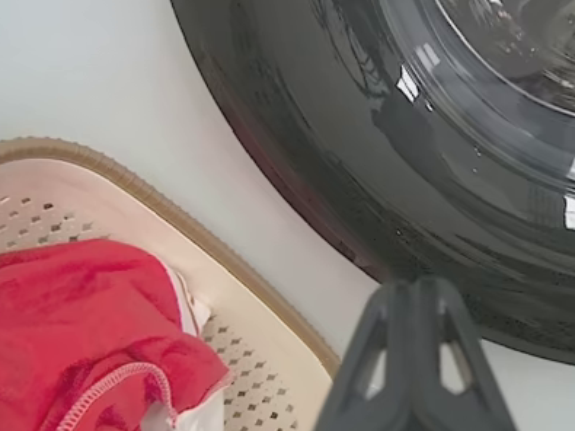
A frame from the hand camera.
Question: At what distance from the camera does point (93,86) appear in m? Return JSON.
Answer: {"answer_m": 0.442}

Question: Checking: how far is point (144,323) from my camera right now in m? Return JSON.
Answer: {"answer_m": 0.376}

Question: Point (336,104) — depth in m? Return JSON.
Answer: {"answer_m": 0.354}

Question: Could you tell me how far apart point (408,9) and point (93,86) really are in m? Return JSON.
Answer: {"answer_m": 0.194}

Question: what's the real distance point (336,104) to point (264,155)
(Unit: m) Return JSON.
Answer: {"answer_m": 0.055}

Question: Quick one: point (156,270) or point (58,345), which is farther out from the camera? Return JSON.
Answer: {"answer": "point (156,270)"}

